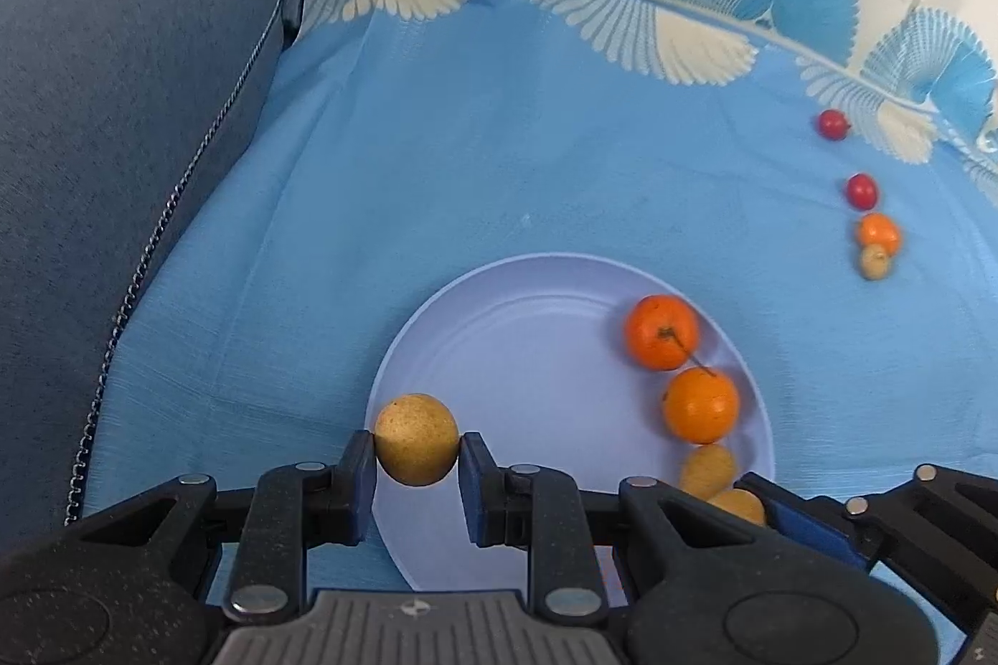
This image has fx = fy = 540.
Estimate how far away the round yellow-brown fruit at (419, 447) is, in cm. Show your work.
True size ~ 2.7 cm
Opposite edges: (399, 397), (434, 483)
Size in pixels = sqrt((434 - 399)**2 + (483 - 397)**2) = 93 px
Depth = focal length * true size / size in pixels = 540 * 2.7 / 93 = 15.7 cm
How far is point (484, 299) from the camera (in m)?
0.252
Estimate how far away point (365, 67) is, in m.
0.355
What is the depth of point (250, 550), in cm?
7.1
